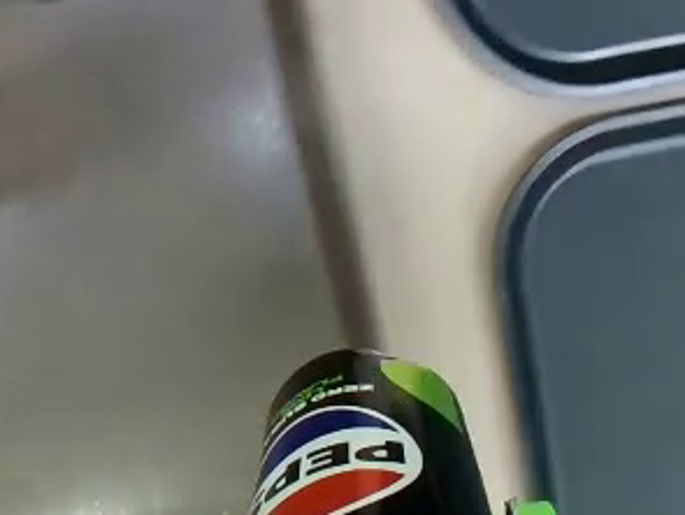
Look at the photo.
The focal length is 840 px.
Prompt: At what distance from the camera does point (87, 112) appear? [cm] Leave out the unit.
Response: 33.2

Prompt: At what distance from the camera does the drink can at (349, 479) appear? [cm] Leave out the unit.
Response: 15.4

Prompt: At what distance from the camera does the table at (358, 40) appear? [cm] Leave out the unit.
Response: 32.2

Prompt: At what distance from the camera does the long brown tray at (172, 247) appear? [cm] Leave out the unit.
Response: 34.4

